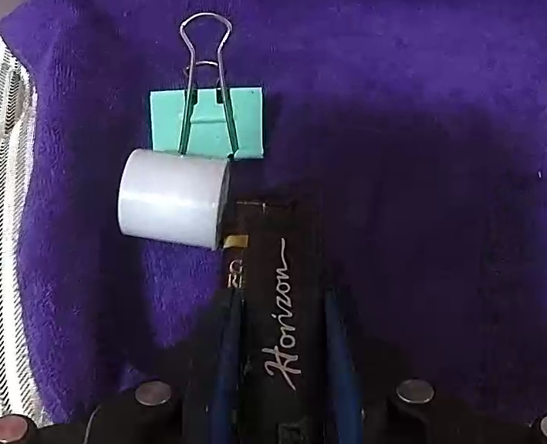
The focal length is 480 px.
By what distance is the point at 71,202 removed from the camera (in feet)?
0.440

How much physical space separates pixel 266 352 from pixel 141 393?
0.037m

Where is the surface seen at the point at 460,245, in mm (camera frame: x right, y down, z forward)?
(71, 10, 170)

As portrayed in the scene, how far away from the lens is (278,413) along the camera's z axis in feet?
0.341

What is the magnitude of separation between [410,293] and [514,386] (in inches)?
2.07

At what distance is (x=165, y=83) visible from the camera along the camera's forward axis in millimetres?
190

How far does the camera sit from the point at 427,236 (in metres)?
0.170

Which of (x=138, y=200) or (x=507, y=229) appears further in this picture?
(x=507, y=229)

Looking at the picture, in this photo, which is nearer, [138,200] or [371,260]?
[138,200]

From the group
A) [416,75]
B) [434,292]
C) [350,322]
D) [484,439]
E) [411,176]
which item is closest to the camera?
[484,439]

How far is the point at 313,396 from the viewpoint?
0.350 feet

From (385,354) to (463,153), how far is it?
12.6cm

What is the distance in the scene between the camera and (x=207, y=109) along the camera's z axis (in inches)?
6.56

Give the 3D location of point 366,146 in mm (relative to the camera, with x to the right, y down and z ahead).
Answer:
(38, -30, 186)

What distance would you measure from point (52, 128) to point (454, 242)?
0.489ft

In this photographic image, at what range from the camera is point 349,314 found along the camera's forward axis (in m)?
0.110

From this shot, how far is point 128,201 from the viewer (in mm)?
139

